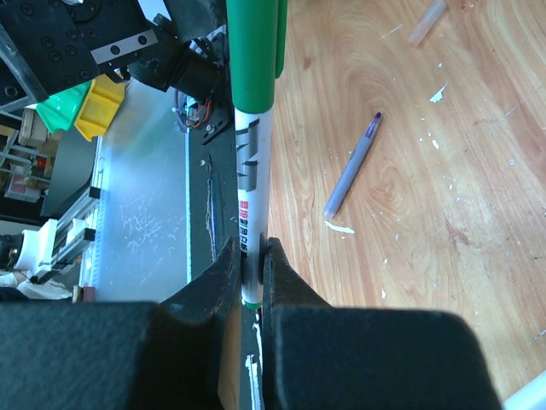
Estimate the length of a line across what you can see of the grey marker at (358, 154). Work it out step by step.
Real size ≈ 10.6 cm
Opposite edges: (327, 217), (380, 113)
Size in the image = sqrt((380 - 327)^2 + (217 - 113)^2) = 117 px
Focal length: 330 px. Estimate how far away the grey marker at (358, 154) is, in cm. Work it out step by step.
Depth = focal length * real size / size in the image = 330 * 10.6 / 117 = 29.9 cm
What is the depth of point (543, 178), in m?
0.208
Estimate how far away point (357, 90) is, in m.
0.329
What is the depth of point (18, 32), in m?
0.187
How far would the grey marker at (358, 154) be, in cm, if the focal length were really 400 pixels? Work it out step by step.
Depth = focal length * real size / size in the image = 400 * 10.6 / 117 = 36.2 cm
